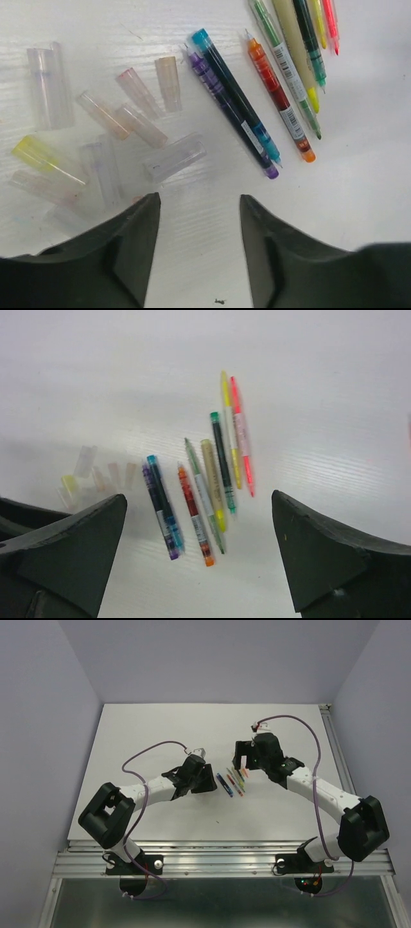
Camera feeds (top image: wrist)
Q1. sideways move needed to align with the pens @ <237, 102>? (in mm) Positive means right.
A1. 25

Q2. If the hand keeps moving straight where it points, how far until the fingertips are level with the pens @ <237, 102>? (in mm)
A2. 71

